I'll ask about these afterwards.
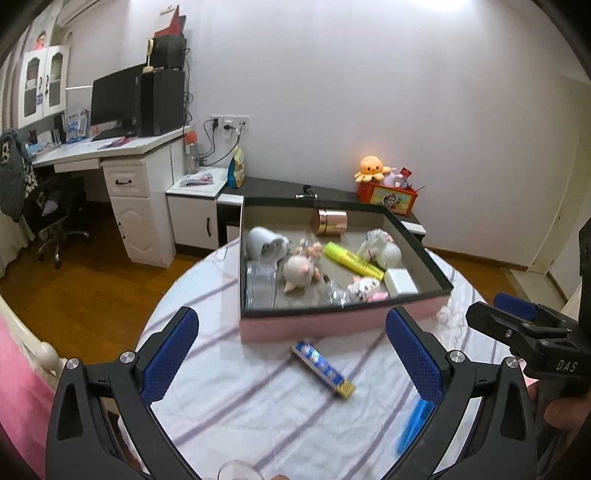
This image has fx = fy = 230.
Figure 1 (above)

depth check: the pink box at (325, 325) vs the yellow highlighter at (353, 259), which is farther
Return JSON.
{"result": "yellow highlighter"}

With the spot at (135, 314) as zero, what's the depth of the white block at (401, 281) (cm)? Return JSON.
{"result_cm": -63.2}

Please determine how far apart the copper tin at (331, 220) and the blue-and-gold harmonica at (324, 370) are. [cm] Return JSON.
{"result_cm": 25.0}

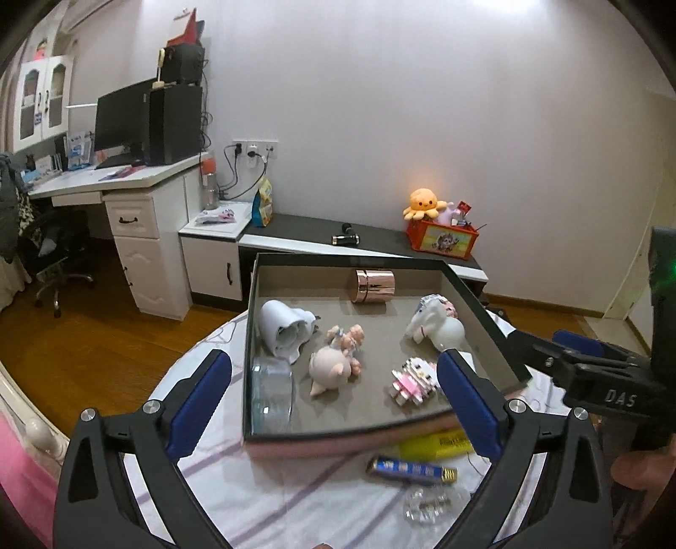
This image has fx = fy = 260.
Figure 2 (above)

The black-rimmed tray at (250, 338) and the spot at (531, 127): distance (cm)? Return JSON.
{"result_cm": 168.2}

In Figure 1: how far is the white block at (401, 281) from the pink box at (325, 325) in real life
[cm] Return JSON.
{"result_cm": 14.4}

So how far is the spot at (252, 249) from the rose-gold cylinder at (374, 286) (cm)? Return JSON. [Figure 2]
{"result_cm": 85.0}

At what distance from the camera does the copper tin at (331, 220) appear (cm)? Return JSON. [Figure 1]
{"result_cm": 38.3}

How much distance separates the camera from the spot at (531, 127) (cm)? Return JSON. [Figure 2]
{"result_cm": 95.7}

